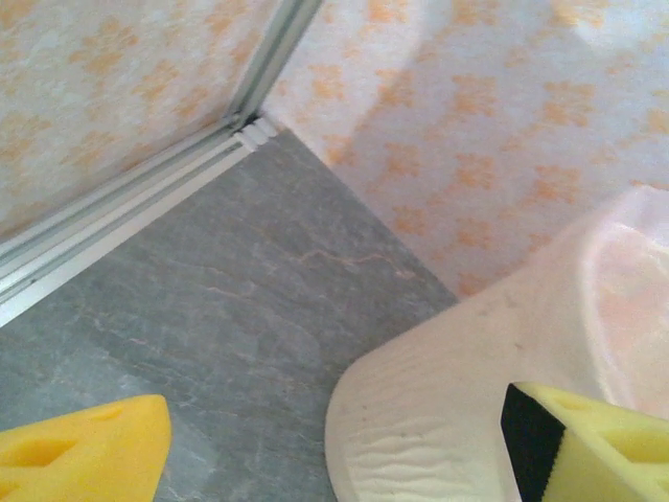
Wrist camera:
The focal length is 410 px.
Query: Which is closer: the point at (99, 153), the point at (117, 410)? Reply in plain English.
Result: The point at (117, 410).
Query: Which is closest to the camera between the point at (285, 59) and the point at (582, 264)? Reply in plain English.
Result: the point at (582, 264)
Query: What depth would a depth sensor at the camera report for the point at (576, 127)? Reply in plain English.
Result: 435 mm, roughly.
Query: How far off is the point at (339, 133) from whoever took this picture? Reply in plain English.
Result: The camera is 578 mm from the point at (339, 133).
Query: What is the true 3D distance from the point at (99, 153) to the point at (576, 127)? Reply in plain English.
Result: The distance is about 498 mm.
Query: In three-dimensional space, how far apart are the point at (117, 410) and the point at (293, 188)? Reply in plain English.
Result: Roughly 495 mm.
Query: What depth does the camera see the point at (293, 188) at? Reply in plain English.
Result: Maybe 562 mm.
